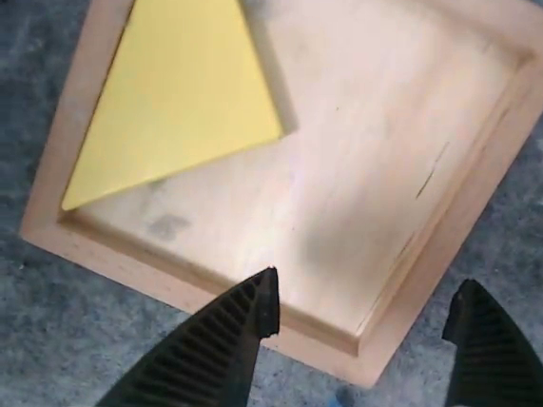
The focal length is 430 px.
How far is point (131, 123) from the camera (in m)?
0.12
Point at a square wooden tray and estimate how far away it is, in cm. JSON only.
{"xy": [475, 206], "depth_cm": 12.7}
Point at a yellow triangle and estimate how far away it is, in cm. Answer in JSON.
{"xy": [177, 93], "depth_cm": 12.0}
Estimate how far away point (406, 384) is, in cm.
15.2
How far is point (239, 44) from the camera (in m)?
0.12
